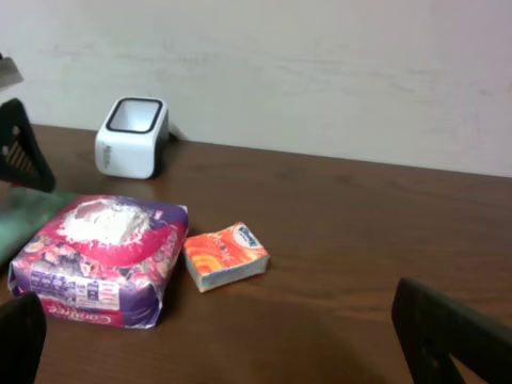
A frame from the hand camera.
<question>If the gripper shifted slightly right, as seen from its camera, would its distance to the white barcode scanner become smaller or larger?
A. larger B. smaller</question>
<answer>A.</answer>
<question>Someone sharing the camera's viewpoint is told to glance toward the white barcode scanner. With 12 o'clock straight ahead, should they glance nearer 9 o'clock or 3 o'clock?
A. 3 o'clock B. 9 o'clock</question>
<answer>B.</answer>
